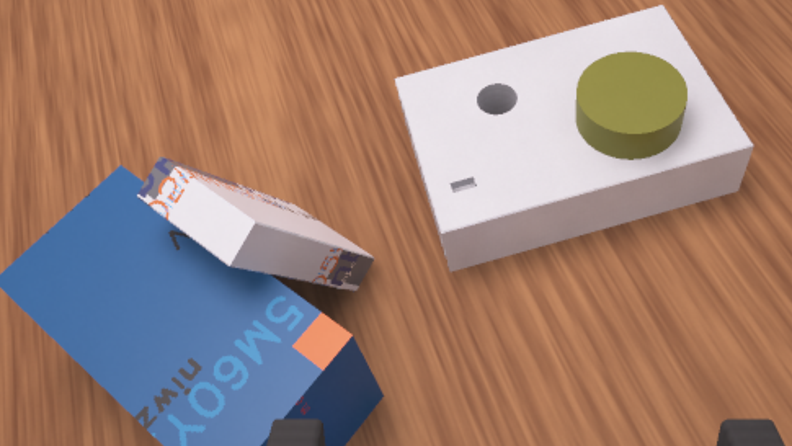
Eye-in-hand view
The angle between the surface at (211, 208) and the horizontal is 24°.
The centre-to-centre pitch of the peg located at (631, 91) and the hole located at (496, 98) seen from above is 0.046m.
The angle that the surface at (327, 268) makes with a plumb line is 0°.
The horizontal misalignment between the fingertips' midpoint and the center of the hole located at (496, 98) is 0.142m.
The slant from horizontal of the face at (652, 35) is 0°.
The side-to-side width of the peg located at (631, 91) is 0.035m.
